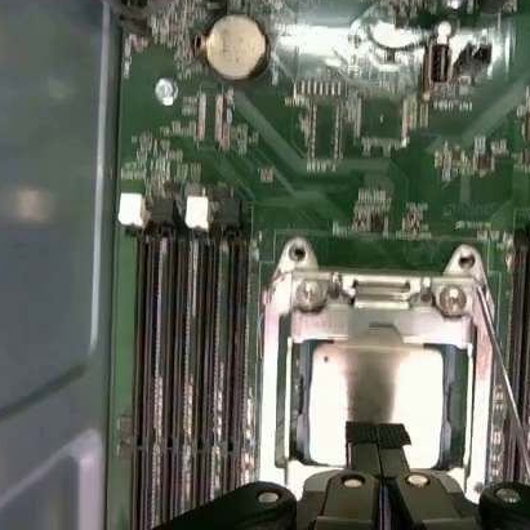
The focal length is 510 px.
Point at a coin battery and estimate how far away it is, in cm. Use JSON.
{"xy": [235, 47], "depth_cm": 16.4}
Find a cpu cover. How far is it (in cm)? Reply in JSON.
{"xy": [378, 297], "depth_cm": 16.4}
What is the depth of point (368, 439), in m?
0.14
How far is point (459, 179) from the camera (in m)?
0.17
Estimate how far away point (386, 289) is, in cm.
16.4
